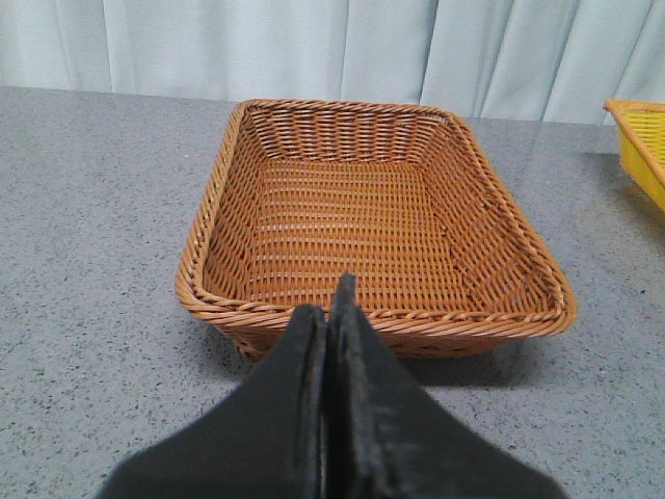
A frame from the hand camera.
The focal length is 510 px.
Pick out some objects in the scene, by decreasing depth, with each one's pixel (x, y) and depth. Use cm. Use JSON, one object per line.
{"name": "yellow basket", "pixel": [641, 125], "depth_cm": 60.6}
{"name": "brown wicker basket", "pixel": [298, 195], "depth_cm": 49.8}

